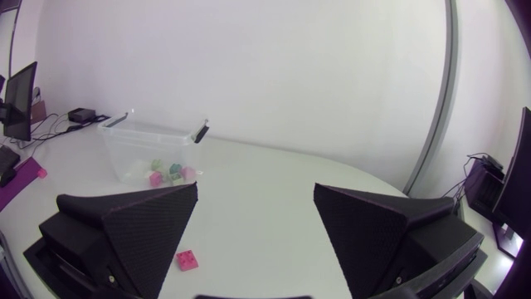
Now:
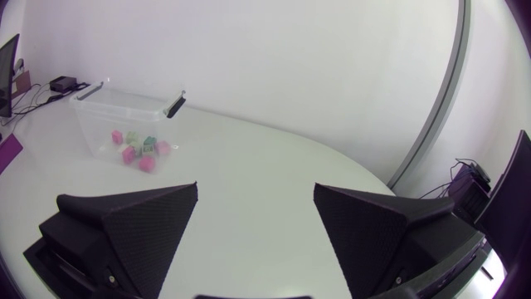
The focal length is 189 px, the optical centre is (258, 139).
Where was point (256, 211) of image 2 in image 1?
[281, 225]
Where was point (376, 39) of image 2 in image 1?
[375, 55]
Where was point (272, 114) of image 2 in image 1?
[287, 138]
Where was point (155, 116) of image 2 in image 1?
[184, 141]
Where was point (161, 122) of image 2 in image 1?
[189, 147]
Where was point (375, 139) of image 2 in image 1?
[386, 150]
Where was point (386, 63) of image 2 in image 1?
[387, 76]
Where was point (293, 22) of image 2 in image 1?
[298, 49]
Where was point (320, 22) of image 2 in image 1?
[323, 47]
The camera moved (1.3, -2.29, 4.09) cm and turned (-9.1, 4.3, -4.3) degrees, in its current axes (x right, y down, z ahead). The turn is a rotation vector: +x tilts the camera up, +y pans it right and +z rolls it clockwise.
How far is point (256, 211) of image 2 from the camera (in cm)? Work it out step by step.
Same point in image 1: (281, 225)
Lens distortion: too large to triangulate
Depth ≈ 39.6 cm
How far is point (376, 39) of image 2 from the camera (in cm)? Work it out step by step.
Same point in image 1: (375, 55)
Lens distortion: too large to triangulate
Depth ≈ 52.9 cm
